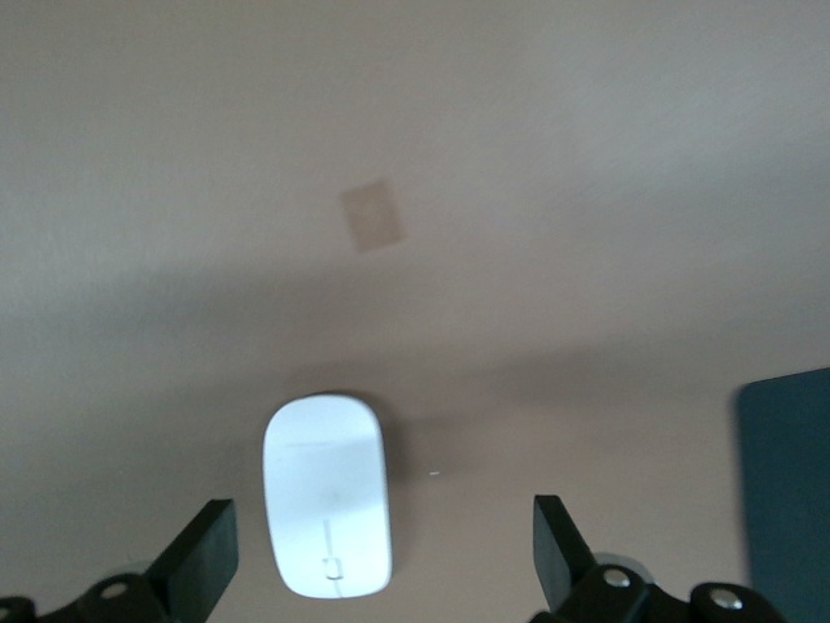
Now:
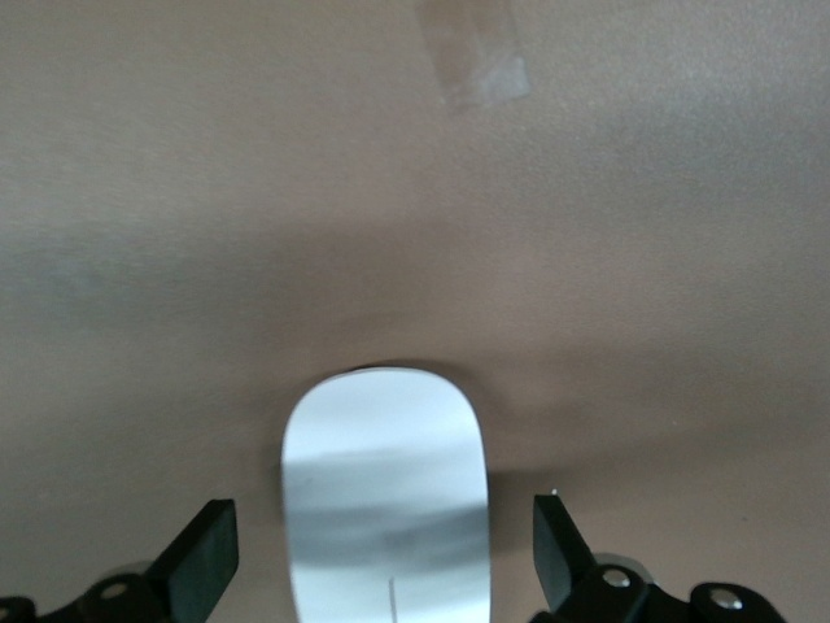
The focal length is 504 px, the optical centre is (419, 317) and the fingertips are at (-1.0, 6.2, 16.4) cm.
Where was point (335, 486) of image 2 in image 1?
[296, 464]
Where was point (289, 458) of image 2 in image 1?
[268, 447]
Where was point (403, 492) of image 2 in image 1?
[337, 467]
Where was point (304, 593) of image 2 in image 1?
[276, 533]
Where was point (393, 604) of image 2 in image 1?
[328, 535]
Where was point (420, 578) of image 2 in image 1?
[345, 517]
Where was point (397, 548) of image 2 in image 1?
[331, 501]
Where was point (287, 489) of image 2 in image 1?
[266, 466]
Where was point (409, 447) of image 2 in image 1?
[341, 440]
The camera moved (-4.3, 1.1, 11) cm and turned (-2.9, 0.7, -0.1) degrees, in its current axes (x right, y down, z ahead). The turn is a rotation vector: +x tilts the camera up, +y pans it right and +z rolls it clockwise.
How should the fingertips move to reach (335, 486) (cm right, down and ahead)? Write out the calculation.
Match in image 1: (296, 464)
Lens distortion: small
With the camera's turn undone = (296, 464) rotated by (2.9, -0.7, 0.1) degrees = (291, 437)
Parallax in y = 437 − 486 = -49 px
Pixels from centre = 437 − 317 = 120 px
Depth = (focal length × move down − pixels from centre × move ahead) ÷ parallax = (504 × 1.1 − 120 × 11) ÷ (-49) = (554.4 − 1320) ÷ (-49) = -765.6 ÷ (-49) = 15.6 cm
Right of the camera = (x − centre x) × depth ÷ focal length = (335 − 419) × 15.6 ÷ 504 = -2.6 cm
Down from the camera = (y − centre y) × depth ÷ focal length = (486 − 317) × 15.6 ÷ 504 = 5.2 cm
From the fingertips = (right, down, depth) − fingertips = (-2.6, 5.2, 15.6) − (-1.0, 6.2, 16.4) = (-1.6, -1.0, -0.8) cm
Between the fingers? maybe
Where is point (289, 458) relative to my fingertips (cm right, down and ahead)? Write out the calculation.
Match in image 1: (268, 447)
Lens distortion: small
With the camera's turn undone = (268, 447) rotated by (2.9, -0.7, 0.1) degrees = (263, 420)
Parallax in y = 420 − 458 = -38 px
Pixels from centre = 420 − 317 = 103 px
Depth = (focal length × move down − pixels from centre × move ahead) ÷ parallax = (504 × 1.1 − 103 × 11) ÷ (-38) = (554.4 − 1133) ÷ (-38) = -578.6 ÷ (-38) = 15.2 cm
Right of the camera = (x − centre x) × depth ÷ focal length = (289 − 419) × 15.2 ÷ 504 = -3.9 cm
Down from the camera = (y − centre y) × depth ÷ focal length = (458 − 317) × 15.2 ÷ 504 = 4.3 cm
From the fingertips = (right, down, depth) − fingertips = (-3.9, 4.3, 15.2) − (-1.0, 6.2, 16.4) = (-2.9, -1.9, -1.2) cm
Between the fingers? no
